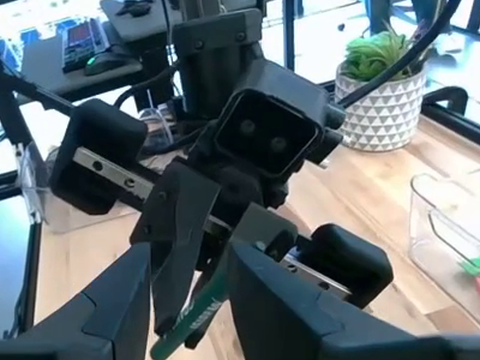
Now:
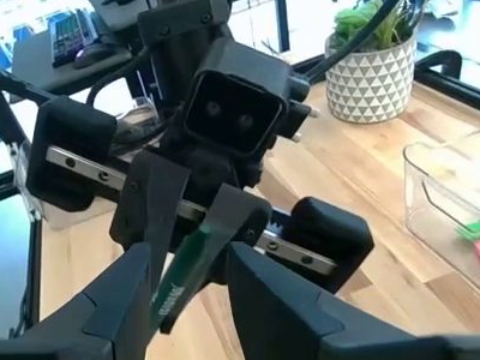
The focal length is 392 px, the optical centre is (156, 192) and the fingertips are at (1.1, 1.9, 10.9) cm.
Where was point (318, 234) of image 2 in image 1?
[337, 261]
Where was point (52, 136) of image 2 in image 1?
[83, 138]
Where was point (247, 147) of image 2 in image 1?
[276, 168]
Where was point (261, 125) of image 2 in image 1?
[292, 148]
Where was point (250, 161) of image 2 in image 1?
[276, 182]
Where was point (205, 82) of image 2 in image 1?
[244, 100]
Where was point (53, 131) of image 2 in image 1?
[84, 133]
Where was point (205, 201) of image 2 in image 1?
[230, 217]
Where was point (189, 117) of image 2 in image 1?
[220, 133]
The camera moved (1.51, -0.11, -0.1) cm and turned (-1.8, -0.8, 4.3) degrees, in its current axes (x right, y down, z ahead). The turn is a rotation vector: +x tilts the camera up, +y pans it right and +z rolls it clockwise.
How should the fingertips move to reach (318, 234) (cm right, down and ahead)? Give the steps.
Match in image 1: (337, 261)
Lens distortion: small
Corrected for the turn = (337, 261) rotated by (1.8, 0.8, -4.3) degrees = (347, 235)
Parallax in x = 347 − 318 = 29 px
Pixels from centre = 347 − 156 = 191 px
Depth = (focal length × move right − pixels from centre × move ahead) ÷ parallax = (392 × 1.51 − 191 × (-0.1)) ÷ 29 = (591.92 − (-19.1)) ÷ 29 = 611.02 ÷ 29 = 21.1 cm
Right of the camera = (x − centre x) × depth ÷ focal length = (318 − 156) × 21.1 ÷ 392 = 8.7 cm
Down from the camera = (y − centre y) × depth ÷ focal length = (234 − 192) × 21.1 ÷ 392 = 2.3 cm
From the fingertips = (right, down, depth) − fingertips = (8.7, 2.3, 21.1) − (1.1, 1.9, 10.9) = (7.6, 0.4, 10.2) cm
Between the fingers? no
